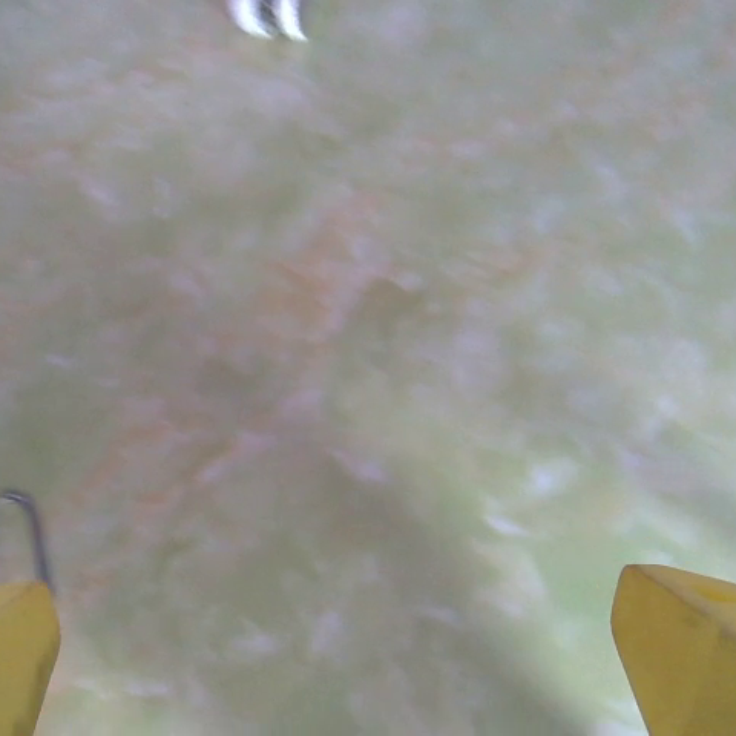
1. What's the approach distance from the fingertips to the shackle near <11, 534>?
[A] 3.6 centimeters
[B] 36.1 centimeters
[C] 7.8 centimeters
[D] 16.8 centimeters
D
2. The shackle near <11, 534> on the left side of the tool?
[A] No
[B] Yes
B
